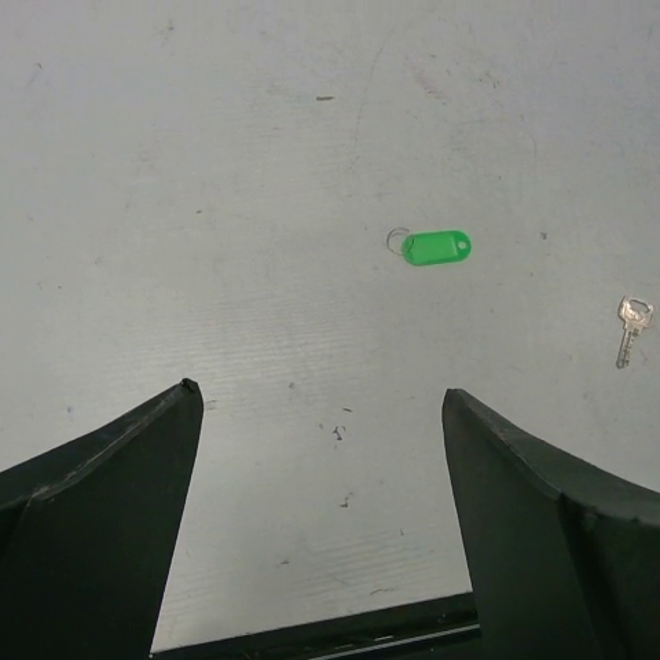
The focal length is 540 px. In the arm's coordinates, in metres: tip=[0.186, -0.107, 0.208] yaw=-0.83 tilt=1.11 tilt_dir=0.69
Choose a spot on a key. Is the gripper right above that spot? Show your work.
Key: at (631, 327)
Where the gripper would land: (303, 432)
Offset right in the image ≈ 0.225 m
Offset up in the image ≈ 0.074 m
Image right, in the arm's axes = (cos(yaw), sin(yaw)) = (cos(-0.83), sin(-0.83)) = (0.675, -0.738)
Image up, in the arm's axes = (-sin(yaw), cos(yaw)) = (0.738, 0.675)
Move = offset right * image right + offset up * image up = 0.225 * (0.675, -0.738) + 0.074 * (0.738, 0.675) = (0.206, -0.116) m
New position = tip + move = (0.186, -0.107) + (0.206, -0.116) = (0.392, -0.223) m
Length of the move = sqrt(0.206^2 + (-0.116)^2) = 0.236 m
Lined up (within 0.02 m)? 0.236 >= 0.02, so no
